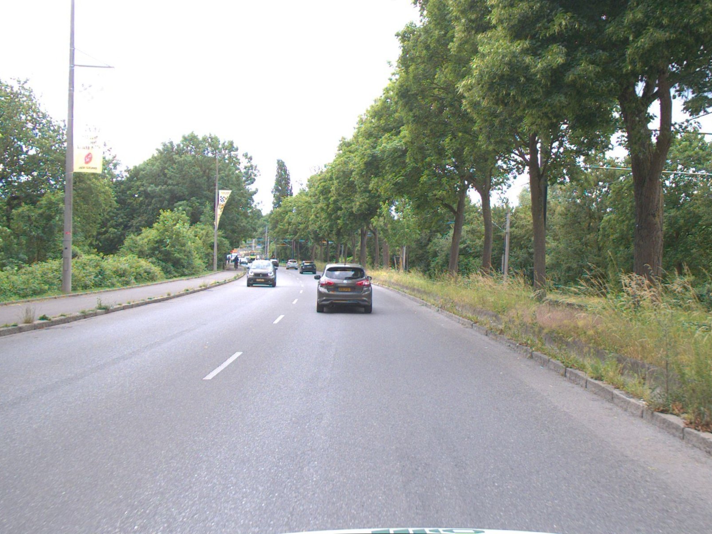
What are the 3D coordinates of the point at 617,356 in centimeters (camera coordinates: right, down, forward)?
(346, 112, 936)

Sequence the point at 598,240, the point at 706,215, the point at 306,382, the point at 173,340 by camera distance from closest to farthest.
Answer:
1. the point at 306,382
2. the point at 173,340
3. the point at 706,215
4. the point at 598,240

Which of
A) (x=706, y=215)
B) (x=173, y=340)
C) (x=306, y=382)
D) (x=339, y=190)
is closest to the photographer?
(x=306, y=382)

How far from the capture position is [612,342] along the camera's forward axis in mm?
10020

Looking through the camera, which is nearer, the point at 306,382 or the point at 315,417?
the point at 315,417

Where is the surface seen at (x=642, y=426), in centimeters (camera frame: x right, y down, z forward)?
(287, 152, 708)

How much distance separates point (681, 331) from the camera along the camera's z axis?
27.4 feet

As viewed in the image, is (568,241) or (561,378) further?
(568,241)

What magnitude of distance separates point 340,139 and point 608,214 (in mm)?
32599

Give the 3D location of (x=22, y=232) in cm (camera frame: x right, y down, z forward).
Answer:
(-2757, -275, 6078)

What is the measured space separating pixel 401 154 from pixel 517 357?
17.2 metres

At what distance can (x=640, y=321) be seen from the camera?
9220mm

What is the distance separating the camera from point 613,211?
169 feet

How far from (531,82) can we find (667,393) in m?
5.01

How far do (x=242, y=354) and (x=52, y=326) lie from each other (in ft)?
22.7

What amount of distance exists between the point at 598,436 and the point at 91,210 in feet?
183

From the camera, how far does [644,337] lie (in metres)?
9.31

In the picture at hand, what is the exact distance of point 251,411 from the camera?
760cm

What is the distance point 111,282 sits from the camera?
32910mm

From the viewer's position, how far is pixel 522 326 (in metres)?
13.8

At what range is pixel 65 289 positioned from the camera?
1005 inches

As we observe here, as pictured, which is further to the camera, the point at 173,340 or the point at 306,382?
the point at 173,340

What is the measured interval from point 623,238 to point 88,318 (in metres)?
38.4
